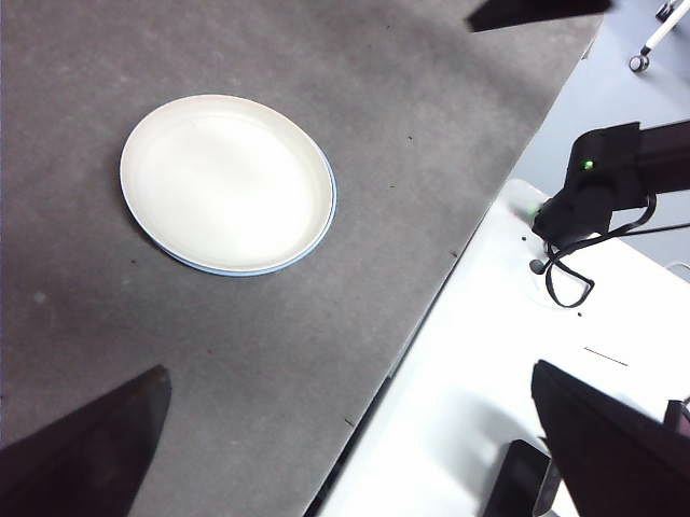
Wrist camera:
**please estimate depth for the surface at <412, 354>
Report lengths in inches.**
Close to 19.3 inches.

**Range to the surface at <93, 374>, in inches?**
Looks like 16.1 inches.

**What's the spatial distance between the surface at <417, 352> and the surface at <93, 374>, in inches?**
About 11.5 inches.

**What depth would a depth sensor at the camera report for the surface at <529, 278>, in inches?**
I'd say 22.1 inches.

**In three-dimensional space, how far apart are the surface at <211, 31> and the surface at <451, 305>, in inches?**
They're about 17.4 inches apart.

**i need the depth for the surface at <451, 305>
Report lengths in inches.**
Estimated at 20.7 inches.

